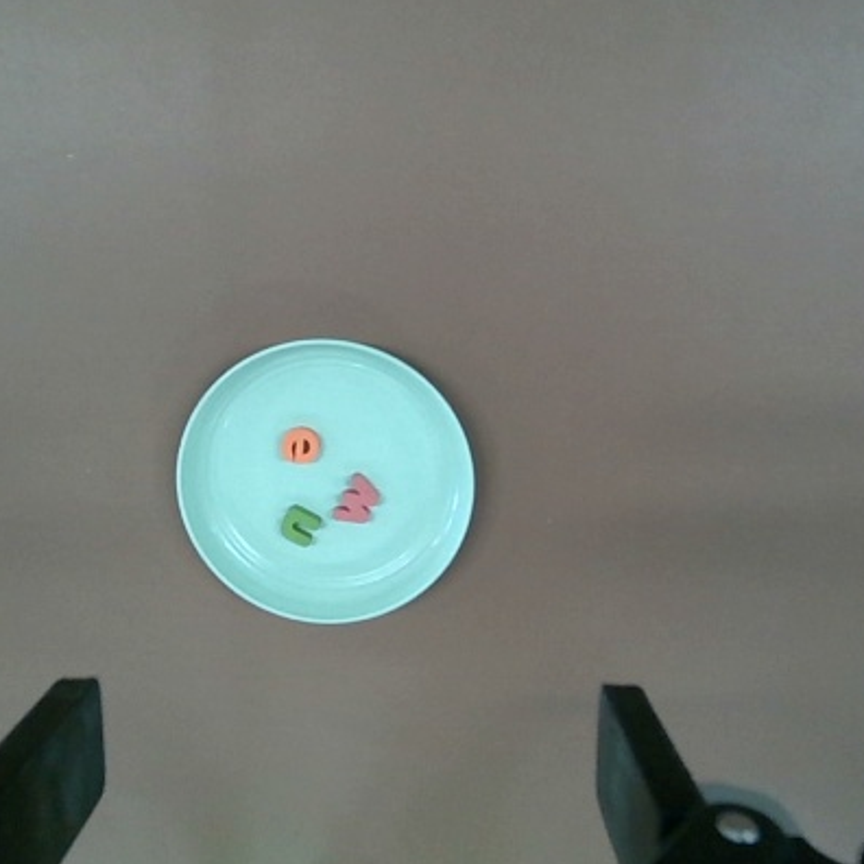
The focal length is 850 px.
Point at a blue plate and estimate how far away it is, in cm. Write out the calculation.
Location: (387, 426)
Endpoints: (175, 482), (472, 482)
Size in pixels = 472 - 175 = 297 px
Physical size ~ 19.8 cm
Distance from the camera = focal length * physical size / size in pixels = 850 * 19.8 / 297 = 56.7 cm
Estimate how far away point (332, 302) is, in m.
0.559
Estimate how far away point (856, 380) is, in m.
0.562
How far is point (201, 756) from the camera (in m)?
0.635
